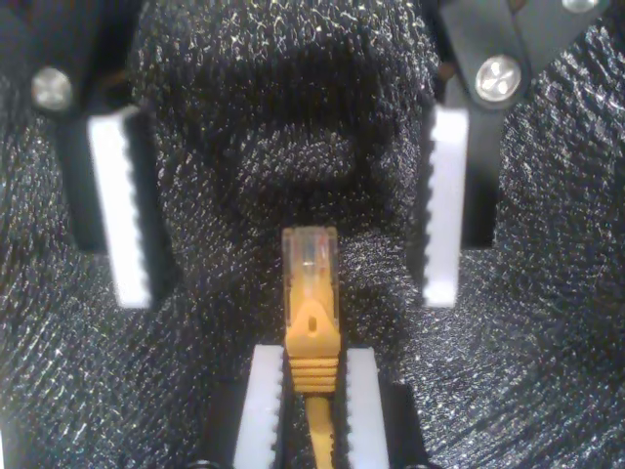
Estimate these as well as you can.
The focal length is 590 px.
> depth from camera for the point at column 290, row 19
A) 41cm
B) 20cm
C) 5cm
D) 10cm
A
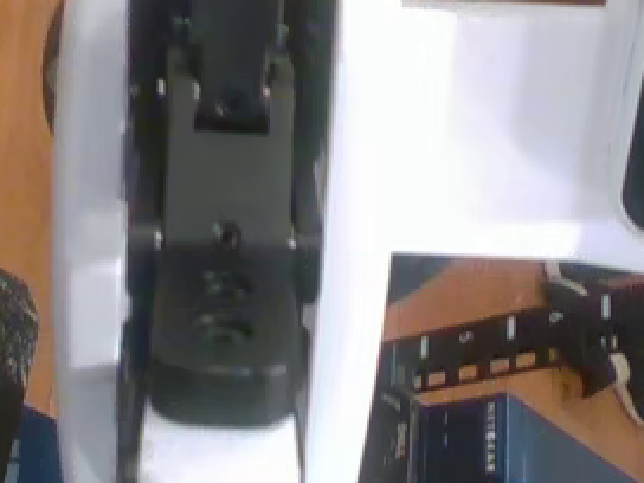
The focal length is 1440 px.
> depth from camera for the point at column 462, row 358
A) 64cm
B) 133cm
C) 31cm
A
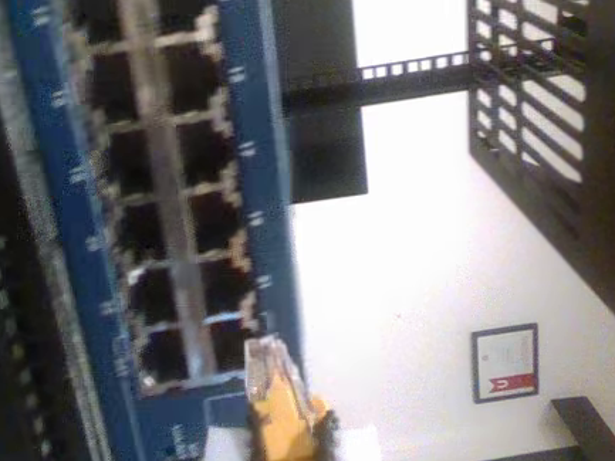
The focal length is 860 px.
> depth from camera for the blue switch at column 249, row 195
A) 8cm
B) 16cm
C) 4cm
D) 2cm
B
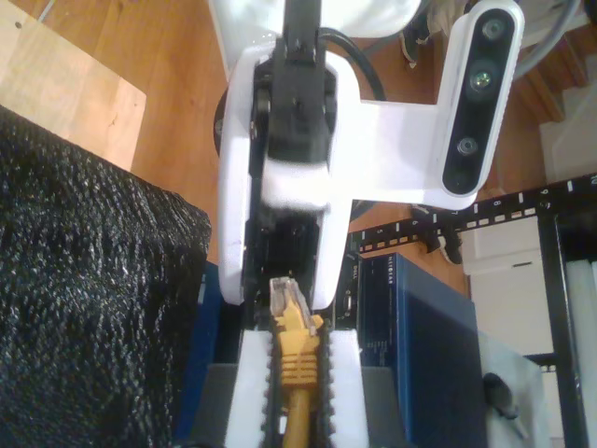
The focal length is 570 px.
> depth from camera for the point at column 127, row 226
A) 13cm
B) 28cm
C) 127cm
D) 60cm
D
